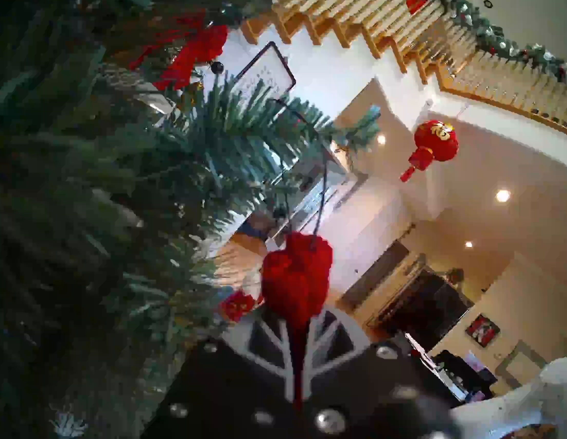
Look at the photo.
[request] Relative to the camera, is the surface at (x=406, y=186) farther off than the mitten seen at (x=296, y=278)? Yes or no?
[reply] yes
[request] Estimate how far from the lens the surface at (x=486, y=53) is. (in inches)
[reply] The camera is 84.3 inches from the surface at (x=486, y=53).
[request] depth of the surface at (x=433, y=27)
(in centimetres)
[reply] Approximately 192.6 centimetres.
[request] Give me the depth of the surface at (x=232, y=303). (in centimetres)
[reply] The surface at (x=232, y=303) sits about 62.2 centimetres away.
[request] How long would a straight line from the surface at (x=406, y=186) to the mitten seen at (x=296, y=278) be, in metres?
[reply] Looks like 3.791 metres.
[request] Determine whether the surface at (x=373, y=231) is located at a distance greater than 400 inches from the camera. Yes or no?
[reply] no
